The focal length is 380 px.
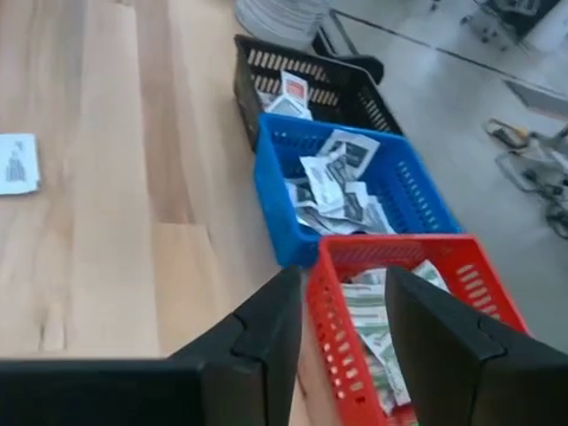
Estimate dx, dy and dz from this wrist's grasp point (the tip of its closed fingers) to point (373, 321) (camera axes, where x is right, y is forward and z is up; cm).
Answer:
(4.3, 14.6, -5.4)

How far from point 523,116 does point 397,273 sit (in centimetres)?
405.0

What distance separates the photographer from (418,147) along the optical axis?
2.277 meters

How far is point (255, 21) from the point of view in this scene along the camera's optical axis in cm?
45.9

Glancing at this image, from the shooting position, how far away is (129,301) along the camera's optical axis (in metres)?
0.225

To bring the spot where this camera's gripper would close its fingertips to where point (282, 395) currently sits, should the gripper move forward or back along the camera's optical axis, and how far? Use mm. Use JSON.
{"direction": "back", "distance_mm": 34}

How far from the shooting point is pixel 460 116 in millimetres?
2817

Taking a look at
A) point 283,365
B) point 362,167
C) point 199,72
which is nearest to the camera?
point 283,365

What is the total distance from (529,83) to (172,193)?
4.963m

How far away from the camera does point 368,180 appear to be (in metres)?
0.367

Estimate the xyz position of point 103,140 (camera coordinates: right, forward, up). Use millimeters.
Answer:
(-130, 286, 53)

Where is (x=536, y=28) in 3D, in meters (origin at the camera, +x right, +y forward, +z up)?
(3.095, 4.469, 2.255)

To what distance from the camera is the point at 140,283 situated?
23.4cm

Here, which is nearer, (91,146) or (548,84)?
(91,146)

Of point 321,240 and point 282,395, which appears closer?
point 282,395

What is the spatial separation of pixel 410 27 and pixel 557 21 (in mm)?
2335

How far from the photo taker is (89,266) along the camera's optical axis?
8.98 inches

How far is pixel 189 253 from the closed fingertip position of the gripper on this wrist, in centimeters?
17.1

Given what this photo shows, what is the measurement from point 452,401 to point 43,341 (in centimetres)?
20.1

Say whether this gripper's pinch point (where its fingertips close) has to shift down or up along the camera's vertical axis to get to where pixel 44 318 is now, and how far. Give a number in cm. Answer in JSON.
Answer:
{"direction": "down", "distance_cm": 3.5}

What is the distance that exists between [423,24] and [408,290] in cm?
439.9

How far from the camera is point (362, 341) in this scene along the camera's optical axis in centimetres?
24.7

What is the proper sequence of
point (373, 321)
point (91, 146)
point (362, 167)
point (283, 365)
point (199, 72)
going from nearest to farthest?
point (283, 365), point (373, 321), point (91, 146), point (362, 167), point (199, 72)

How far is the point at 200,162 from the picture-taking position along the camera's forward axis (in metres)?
0.311

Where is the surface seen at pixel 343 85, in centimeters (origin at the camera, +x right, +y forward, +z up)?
(6.7, 42.1, 14.1)

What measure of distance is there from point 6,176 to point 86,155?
0.049 m

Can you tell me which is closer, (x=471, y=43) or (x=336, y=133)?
(x=336, y=133)
